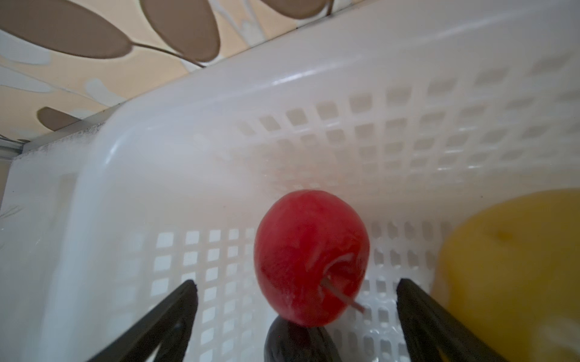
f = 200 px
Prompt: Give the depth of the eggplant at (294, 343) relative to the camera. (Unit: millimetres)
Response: 109 mm

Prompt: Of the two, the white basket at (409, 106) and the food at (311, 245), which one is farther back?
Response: the food

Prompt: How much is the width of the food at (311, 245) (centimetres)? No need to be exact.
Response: 6 cm

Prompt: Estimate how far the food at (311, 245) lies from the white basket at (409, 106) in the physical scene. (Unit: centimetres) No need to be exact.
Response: 6 cm

